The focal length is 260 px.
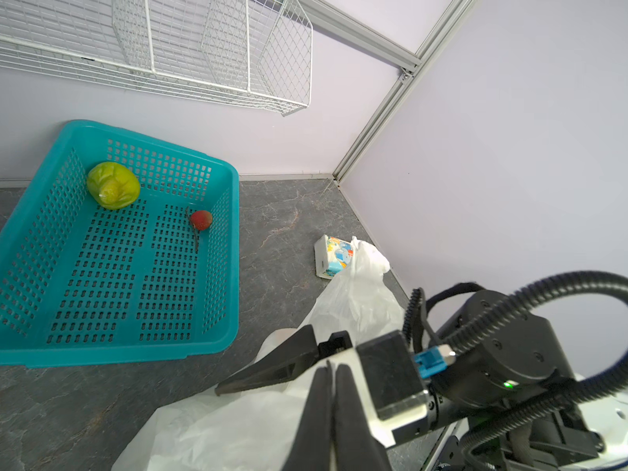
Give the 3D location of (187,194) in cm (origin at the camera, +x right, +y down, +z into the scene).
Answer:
(-26.3, -8.0, 56.7)

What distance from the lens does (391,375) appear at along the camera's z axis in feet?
0.399

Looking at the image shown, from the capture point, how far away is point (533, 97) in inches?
21.86

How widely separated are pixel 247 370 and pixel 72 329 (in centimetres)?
33.7

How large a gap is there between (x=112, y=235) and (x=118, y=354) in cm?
24.1

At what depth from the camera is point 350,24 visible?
50.5cm

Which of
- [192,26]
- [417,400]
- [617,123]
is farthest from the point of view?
[617,123]

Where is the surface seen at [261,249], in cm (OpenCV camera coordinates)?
(-11.7, 2.8, 60.8)

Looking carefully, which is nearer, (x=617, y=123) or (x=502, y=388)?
(x=502, y=388)

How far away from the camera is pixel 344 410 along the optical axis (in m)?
0.071

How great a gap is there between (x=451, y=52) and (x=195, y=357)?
84.9cm

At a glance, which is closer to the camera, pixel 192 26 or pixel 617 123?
pixel 192 26

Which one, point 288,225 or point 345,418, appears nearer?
point 345,418

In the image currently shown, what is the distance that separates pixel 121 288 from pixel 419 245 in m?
0.717

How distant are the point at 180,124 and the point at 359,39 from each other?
0.400m

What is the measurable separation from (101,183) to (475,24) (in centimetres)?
84.3

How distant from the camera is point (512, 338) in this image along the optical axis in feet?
0.522

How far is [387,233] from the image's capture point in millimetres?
853

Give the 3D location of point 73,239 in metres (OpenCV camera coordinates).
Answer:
(-0.375, 0.006, 0.434)

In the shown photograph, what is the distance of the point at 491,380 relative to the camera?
161 mm

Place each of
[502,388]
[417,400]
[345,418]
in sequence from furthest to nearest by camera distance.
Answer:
[502,388], [417,400], [345,418]

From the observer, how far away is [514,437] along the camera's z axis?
0.186 m

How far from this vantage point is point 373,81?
0.696 metres
